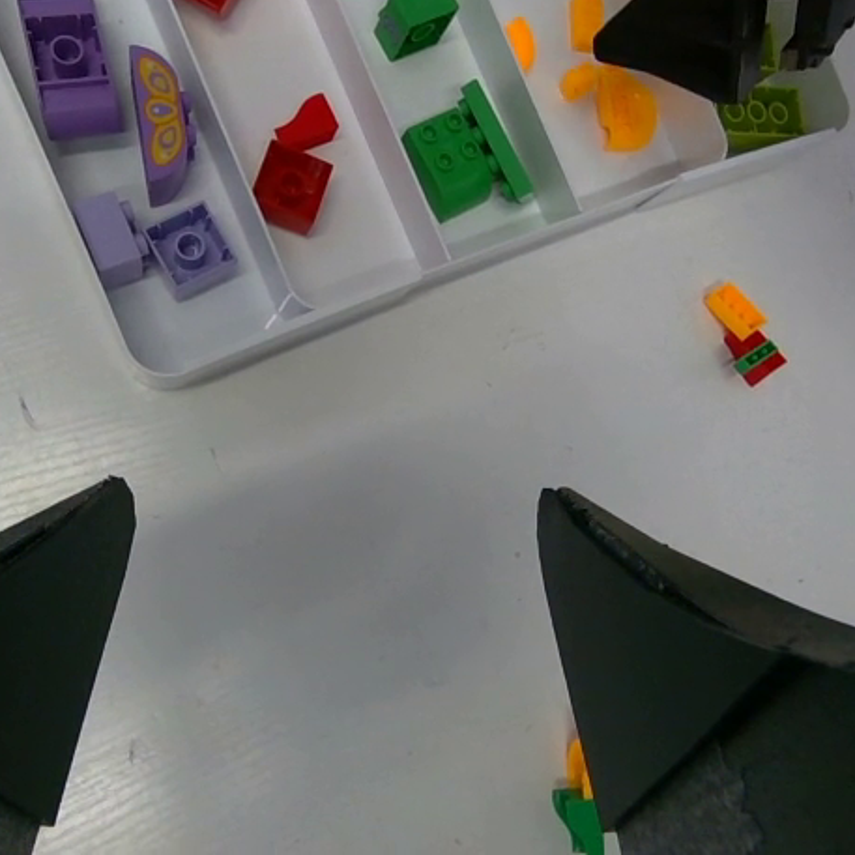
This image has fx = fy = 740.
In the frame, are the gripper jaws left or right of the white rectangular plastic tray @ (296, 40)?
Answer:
Right.
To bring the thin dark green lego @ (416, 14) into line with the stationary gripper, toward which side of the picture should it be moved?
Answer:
Left.
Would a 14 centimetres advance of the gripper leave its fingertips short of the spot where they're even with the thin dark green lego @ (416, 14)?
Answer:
Yes.
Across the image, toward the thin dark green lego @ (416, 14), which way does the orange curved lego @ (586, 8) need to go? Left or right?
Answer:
Left.
